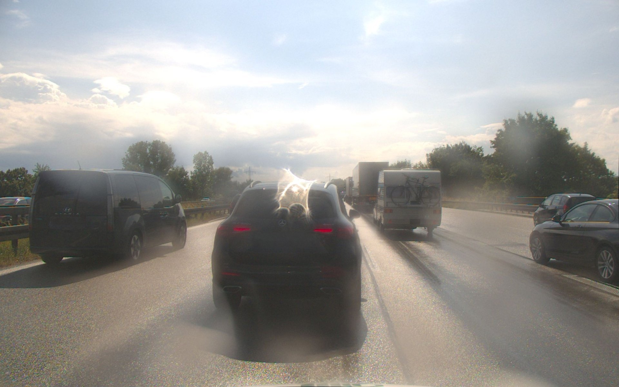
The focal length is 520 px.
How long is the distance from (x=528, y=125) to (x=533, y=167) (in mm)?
4460

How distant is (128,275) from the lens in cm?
952

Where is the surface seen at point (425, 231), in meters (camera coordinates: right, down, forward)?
(4.14, 1.46, 19.38)

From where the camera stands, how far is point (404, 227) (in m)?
19.7

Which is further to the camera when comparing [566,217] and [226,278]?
[566,217]

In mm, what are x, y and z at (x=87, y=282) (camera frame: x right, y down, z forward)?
(-4114, 1587, 9448)

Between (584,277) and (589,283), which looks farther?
(584,277)

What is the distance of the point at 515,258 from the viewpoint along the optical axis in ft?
41.4

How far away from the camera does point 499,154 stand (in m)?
49.9

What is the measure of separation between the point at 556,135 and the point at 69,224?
1856 inches

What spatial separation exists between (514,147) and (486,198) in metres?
10.3

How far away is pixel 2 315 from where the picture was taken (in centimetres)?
642

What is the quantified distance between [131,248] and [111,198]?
123 centimetres

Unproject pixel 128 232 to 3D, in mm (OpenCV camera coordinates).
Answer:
(-3829, 818, 10684)

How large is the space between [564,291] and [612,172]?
4807 centimetres

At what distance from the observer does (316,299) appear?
19.0 ft

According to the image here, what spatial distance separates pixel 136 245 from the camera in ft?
37.0

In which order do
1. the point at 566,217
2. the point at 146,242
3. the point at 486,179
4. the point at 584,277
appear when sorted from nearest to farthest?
the point at 584,277, the point at 566,217, the point at 146,242, the point at 486,179

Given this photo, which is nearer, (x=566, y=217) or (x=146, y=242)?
(x=566, y=217)

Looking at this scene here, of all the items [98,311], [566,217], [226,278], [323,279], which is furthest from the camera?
[566,217]

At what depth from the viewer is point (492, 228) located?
2340cm

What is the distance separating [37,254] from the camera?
9.84 meters

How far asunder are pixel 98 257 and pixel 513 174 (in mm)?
50931
